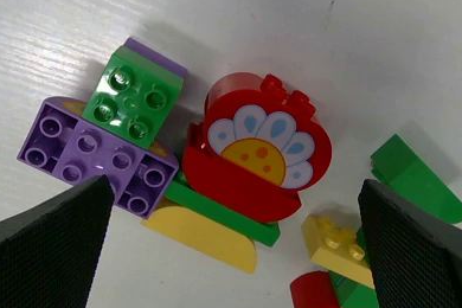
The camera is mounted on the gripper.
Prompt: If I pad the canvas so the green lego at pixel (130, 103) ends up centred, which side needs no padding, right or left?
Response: right

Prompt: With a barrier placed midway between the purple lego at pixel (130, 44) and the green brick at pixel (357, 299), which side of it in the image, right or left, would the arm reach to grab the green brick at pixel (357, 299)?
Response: right

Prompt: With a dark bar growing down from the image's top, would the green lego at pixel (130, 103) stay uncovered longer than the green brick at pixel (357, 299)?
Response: no

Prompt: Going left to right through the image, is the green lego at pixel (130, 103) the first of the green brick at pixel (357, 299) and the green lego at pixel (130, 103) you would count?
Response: yes

